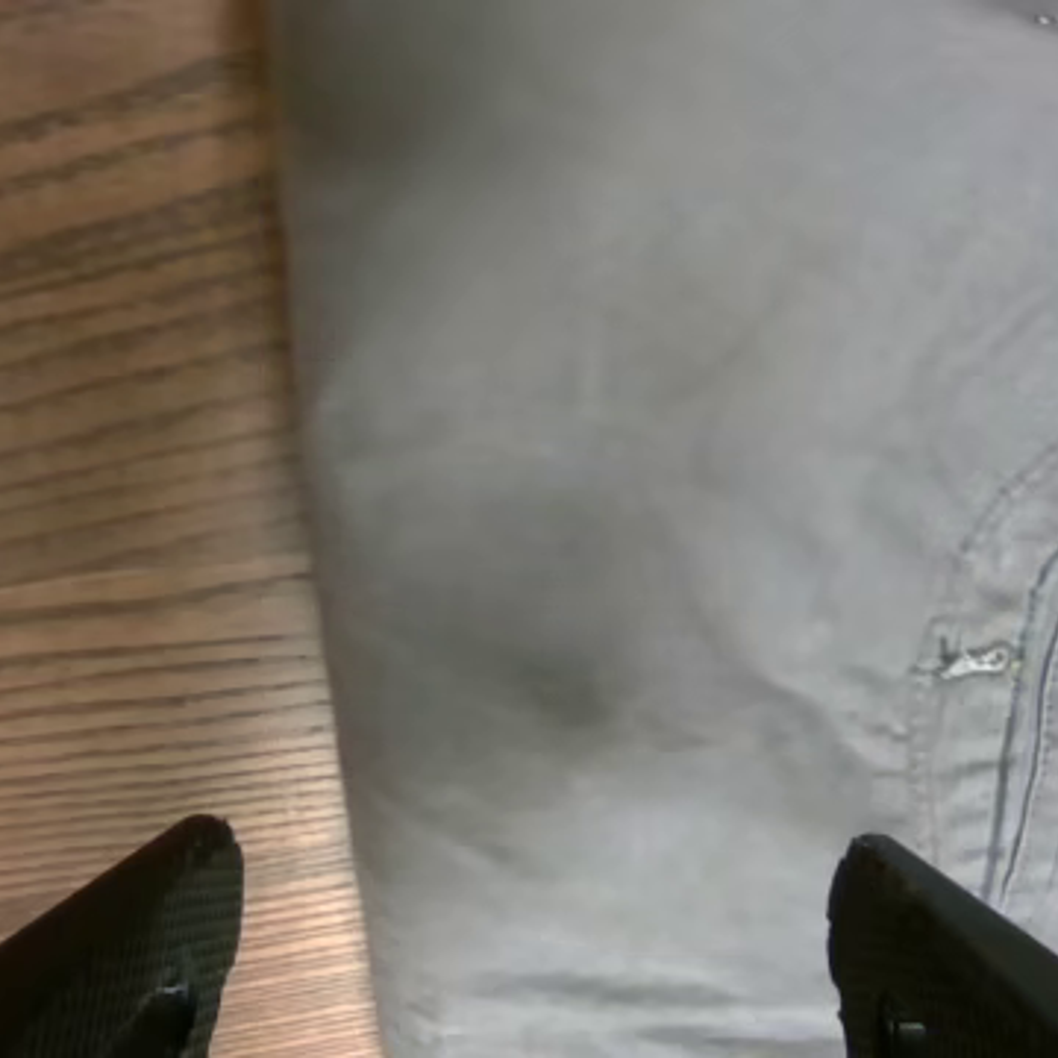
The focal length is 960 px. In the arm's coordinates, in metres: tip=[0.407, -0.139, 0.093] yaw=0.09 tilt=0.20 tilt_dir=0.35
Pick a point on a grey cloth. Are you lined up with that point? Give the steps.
Grey cloth: at (889, 336)
Where the gripper would land: (445, 510)
Offset right in the image ≈ 0.086 m
Offset up in the image ≈ 0.031 m
Image right, in the arm's axes = (cos(yaw), sin(yaw)) = (cos(0.09), sin(0.09)) = (0.996, 0.090)
Image up, in the arm's axes = (-sin(yaw), cos(yaw)) = (-0.090, 0.996)
Move = offset right * image right + offset up * image up = 0.086 * (0.996, 0.090) + 0.031 * (-0.090, 0.996) = (0.083, 0.039) m
Target = tip + move = (0.407, -0.139) + (0.083, 0.039) = (0.490, -0.100) m
Distance to move = sqrt(0.083^2 + 0.039^2) = 0.092 m
Lined up (within 0.02 m)? 0.092 >= 0.02, so no
